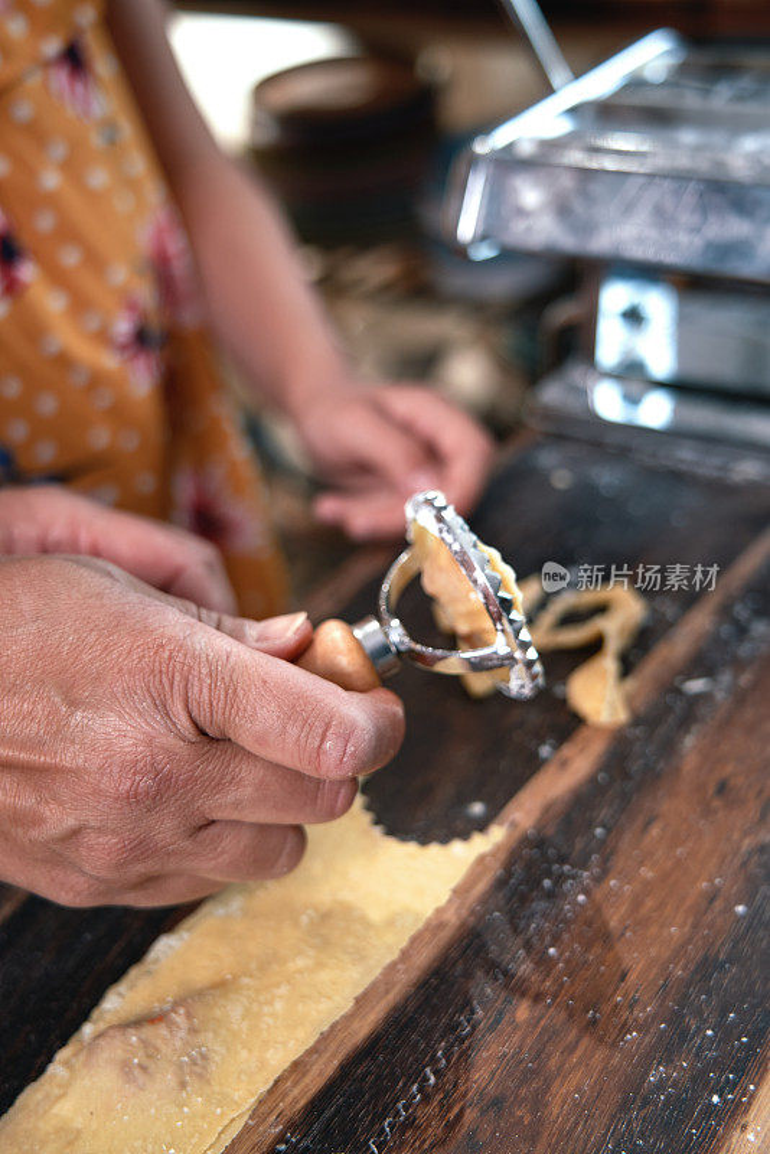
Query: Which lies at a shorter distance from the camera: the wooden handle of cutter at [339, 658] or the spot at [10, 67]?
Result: The wooden handle of cutter at [339, 658].
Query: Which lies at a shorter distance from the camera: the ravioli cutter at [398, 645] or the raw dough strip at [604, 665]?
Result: The ravioli cutter.
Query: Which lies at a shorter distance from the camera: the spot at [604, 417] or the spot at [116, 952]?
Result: The spot at [116, 952].
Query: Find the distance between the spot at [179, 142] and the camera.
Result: About 0.771 m.
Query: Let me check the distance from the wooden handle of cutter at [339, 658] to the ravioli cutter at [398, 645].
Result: About 0.021 m.
